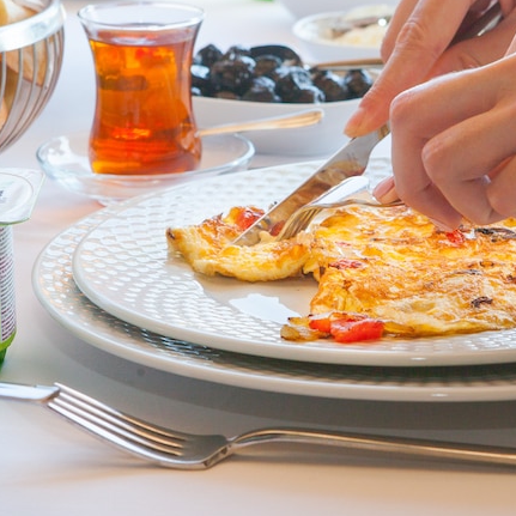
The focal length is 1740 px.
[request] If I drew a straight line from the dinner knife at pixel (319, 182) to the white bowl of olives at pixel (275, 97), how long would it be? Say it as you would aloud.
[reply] fourteen centimetres
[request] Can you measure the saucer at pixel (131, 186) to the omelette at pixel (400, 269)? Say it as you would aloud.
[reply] seventeen centimetres
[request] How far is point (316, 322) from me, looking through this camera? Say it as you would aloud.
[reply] sixty-five centimetres
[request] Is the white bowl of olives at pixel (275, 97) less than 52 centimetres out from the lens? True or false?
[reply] false
